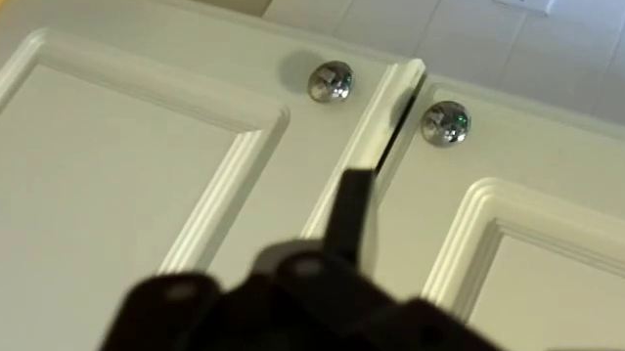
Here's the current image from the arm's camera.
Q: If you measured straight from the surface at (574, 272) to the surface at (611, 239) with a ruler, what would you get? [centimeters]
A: 2.7 cm
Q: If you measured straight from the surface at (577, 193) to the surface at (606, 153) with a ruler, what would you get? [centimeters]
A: 3.0 cm
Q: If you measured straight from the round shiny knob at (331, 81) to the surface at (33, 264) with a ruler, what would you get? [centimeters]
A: 21.7 cm
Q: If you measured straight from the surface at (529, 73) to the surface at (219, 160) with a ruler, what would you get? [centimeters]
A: 42.1 cm
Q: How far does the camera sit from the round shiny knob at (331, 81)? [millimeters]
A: 439 mm
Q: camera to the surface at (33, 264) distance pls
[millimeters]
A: 486 mm
